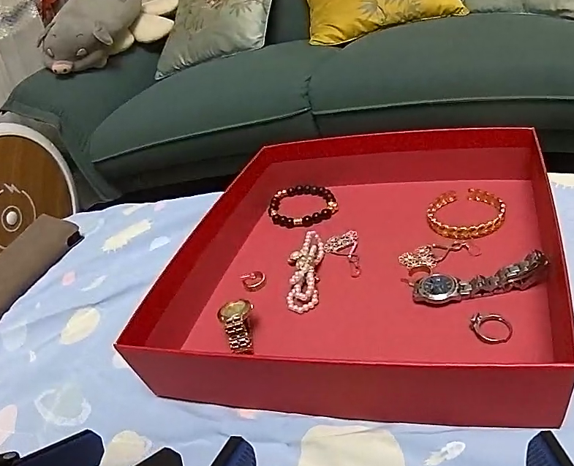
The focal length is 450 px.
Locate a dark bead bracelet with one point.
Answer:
[304, 207]

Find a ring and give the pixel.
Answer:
(492, 328)

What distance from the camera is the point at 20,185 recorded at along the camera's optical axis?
3.547 ft

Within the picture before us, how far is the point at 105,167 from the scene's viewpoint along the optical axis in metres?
1.230

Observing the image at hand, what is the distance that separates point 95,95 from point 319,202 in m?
1.158

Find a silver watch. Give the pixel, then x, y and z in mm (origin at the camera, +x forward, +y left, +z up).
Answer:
[480,280], at (246, -113, -26)

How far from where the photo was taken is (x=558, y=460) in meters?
0.074

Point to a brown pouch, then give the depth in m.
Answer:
[8,275], 0.498 m

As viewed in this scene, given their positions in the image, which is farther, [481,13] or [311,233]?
[481,13]

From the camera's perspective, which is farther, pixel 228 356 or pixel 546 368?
pixel 228 356

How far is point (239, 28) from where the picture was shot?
4.083 feet

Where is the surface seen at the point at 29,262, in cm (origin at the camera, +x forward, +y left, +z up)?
(50.3, 32.9, -2.1)

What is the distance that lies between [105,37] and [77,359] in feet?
3.869

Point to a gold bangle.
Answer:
(466, 213)

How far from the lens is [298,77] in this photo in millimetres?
952

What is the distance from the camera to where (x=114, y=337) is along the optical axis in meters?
0.335

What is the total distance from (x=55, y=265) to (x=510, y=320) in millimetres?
491

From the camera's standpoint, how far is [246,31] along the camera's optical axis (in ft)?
4.070

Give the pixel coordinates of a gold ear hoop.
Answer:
(253,280)

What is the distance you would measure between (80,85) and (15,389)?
1157mm

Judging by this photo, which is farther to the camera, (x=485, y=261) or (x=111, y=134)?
(x=111, y=134)

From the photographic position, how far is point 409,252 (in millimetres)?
305

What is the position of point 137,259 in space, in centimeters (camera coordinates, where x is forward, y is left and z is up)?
(42.2, 14.6, -2.0)
